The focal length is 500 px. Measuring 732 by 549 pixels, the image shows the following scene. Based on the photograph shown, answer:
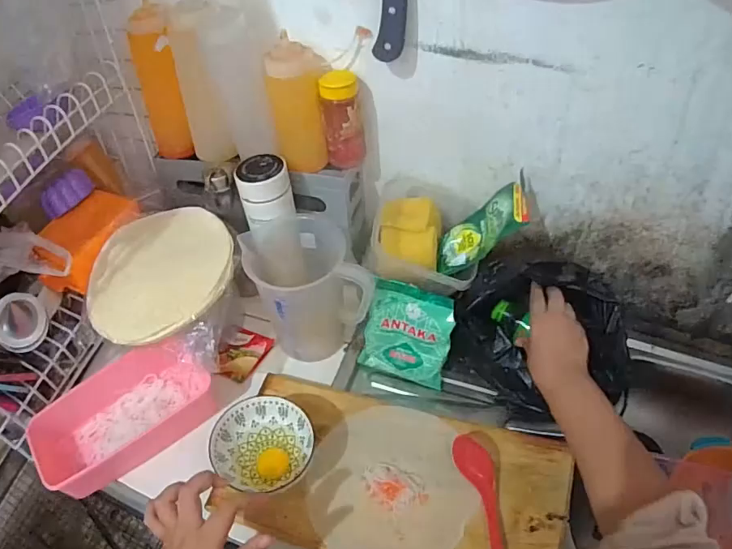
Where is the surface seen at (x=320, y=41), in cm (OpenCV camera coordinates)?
(-4.4, -27.3, 53.8)

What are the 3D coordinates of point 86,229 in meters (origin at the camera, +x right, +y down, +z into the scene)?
(-0.433, -0.078, 0.690)

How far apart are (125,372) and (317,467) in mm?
312

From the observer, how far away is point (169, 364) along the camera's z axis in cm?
64.6

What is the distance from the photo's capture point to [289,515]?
492 millimetres

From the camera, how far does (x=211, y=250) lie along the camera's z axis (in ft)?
1.882

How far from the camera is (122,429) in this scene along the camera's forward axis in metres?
0.571

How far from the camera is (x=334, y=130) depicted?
0.572m

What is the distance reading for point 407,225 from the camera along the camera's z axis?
609 millimetres

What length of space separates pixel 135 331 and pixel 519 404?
483 mm

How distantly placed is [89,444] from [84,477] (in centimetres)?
5.9

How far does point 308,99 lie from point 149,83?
221 mm

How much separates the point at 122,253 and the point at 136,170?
21.2 centimetres

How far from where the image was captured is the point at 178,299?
0.540 meters

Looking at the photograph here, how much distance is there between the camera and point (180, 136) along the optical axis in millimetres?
635

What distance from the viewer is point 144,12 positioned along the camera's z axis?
0.508m

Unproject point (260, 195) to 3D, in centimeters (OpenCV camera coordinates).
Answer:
(-12.4, -9.5, 58.1)
